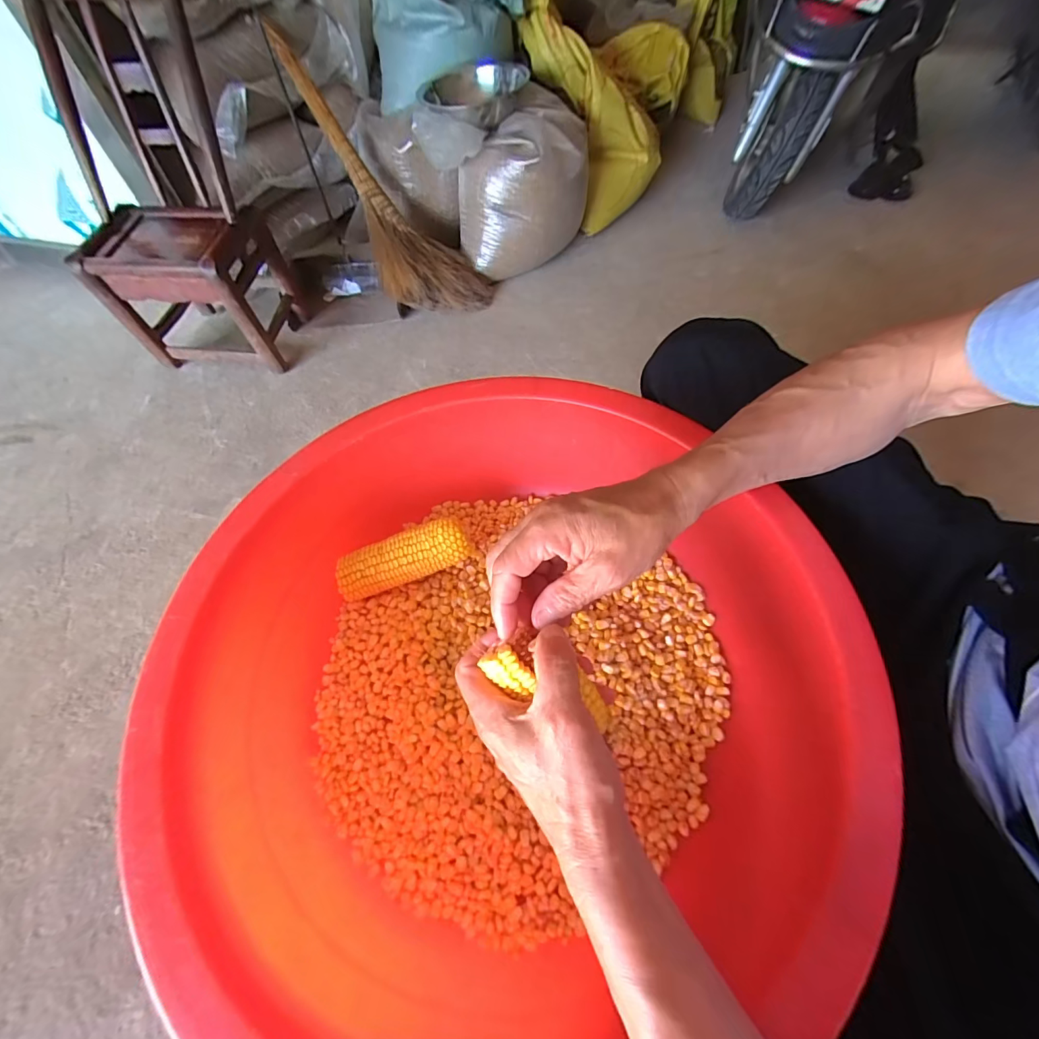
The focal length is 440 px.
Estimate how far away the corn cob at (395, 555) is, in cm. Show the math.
Opposite edges: (338, 587), (464, 534)
Physical span ≈ 14.3 cm
Span in the image = √((464 − 338)² + (587 − 534)²) = 137 px
Depth = focal length × physical span / span in the image = 440 × 14.3 / 137 = 45.9 cm
